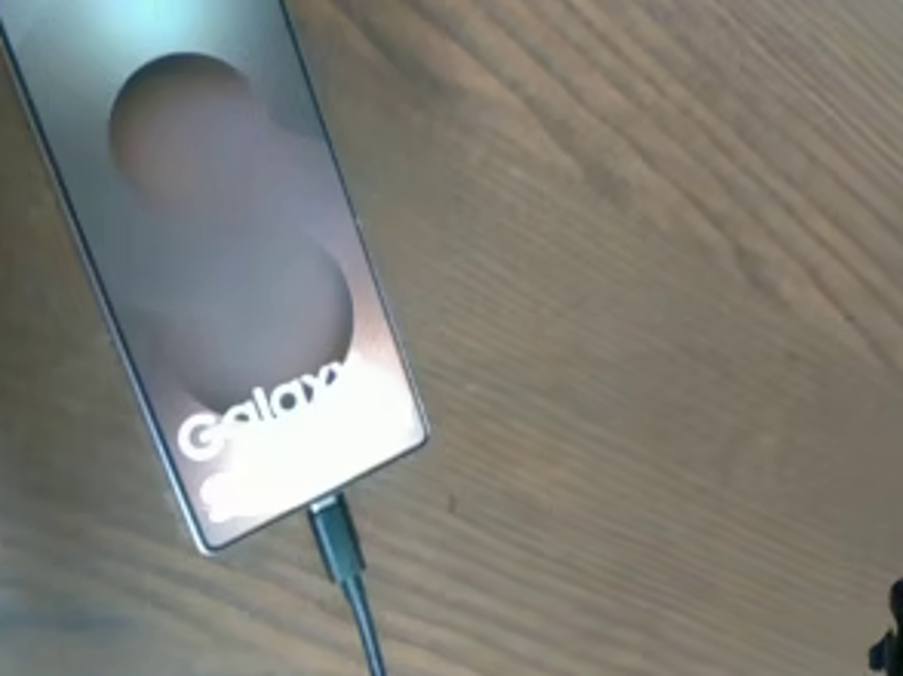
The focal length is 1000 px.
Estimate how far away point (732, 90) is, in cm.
39.0
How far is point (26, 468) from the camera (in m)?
0.260
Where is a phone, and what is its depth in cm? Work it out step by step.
Pixel: (148, 35)
Edges: (89, 274), (345, 187)
Size in pixels = sqrt((345 - 89)^2 + (274 - 187)^2) = 270 px
Physical size: about 7.5 cm
Depth = focal length * physical size / size in pixels = 1000 * 7.5 / 270 = 27.8 cm
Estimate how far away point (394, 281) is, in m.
0.316
